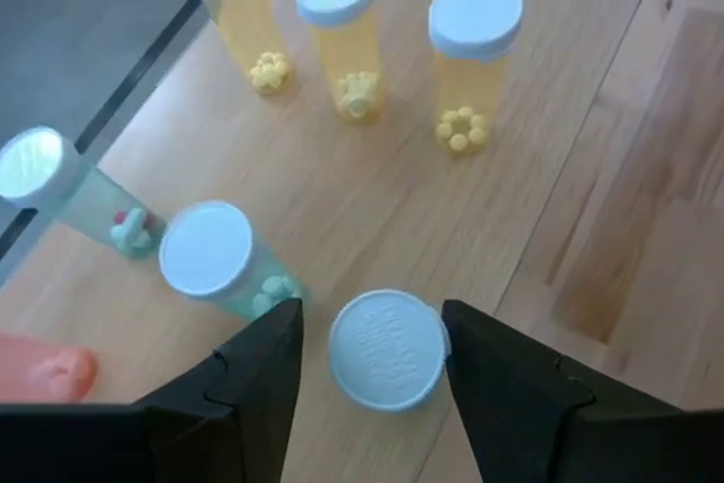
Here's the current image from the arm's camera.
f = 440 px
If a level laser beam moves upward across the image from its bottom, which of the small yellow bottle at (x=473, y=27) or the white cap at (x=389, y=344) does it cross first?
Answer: the white cap
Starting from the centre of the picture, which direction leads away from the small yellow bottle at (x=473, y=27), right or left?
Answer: left
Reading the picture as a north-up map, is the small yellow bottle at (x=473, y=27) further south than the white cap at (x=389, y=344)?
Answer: no
